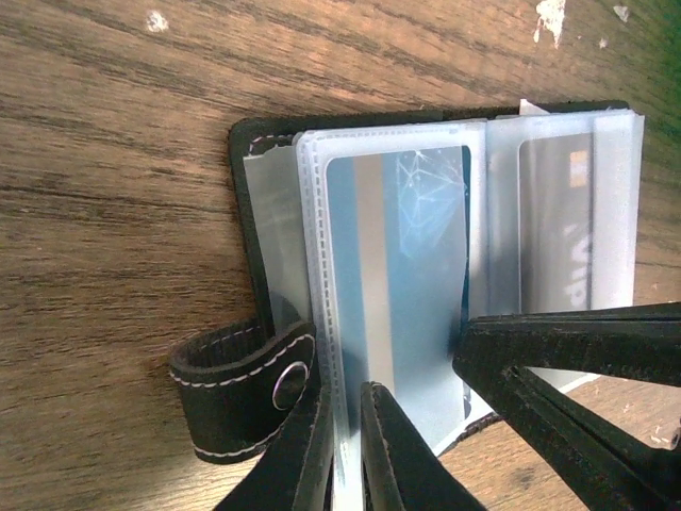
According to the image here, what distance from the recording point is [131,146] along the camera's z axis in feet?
0.254

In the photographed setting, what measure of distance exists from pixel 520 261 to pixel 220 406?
96 mm

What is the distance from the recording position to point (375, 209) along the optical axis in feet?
0.307

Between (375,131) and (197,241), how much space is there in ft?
0.146

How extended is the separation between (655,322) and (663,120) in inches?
5.32

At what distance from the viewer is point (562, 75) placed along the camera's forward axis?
0.141 metres

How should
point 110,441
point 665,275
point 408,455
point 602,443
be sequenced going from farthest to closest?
point 665,275 → point 602,443 → point 110,441 → point 408,455

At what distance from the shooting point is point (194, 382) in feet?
0.250

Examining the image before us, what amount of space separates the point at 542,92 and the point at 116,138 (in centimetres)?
12.7

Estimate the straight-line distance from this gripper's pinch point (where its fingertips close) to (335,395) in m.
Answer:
0.004

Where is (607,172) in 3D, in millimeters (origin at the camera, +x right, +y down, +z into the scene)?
(87, -29, 137)

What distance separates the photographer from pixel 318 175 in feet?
0.271

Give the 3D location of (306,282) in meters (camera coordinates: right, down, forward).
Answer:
(-0.008, 0.005, 0.091)

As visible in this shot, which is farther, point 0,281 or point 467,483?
point 467,483

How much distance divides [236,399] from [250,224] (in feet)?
0.115

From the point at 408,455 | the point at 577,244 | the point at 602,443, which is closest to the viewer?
the point at 408,455

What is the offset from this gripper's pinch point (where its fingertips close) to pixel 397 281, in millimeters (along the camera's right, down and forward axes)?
(12, -29, 7)

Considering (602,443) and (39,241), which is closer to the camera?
(39,241)

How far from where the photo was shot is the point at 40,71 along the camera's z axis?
0.225ft

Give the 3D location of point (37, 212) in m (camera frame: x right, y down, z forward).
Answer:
(-0.053, -0.008, 0.071)

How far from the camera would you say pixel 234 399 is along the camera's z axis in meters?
0.077

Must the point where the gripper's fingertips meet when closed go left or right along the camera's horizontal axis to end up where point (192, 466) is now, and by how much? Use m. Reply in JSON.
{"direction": "left", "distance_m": 0.035}

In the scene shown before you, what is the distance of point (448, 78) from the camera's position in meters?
0.115

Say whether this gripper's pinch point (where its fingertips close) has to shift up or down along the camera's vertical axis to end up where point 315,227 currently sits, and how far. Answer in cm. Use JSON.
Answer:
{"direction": "up", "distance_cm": 4.1}

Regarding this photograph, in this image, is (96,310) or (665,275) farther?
(665,275)

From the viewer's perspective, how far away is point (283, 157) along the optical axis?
3.37 inches

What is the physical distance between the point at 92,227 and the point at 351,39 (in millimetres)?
70
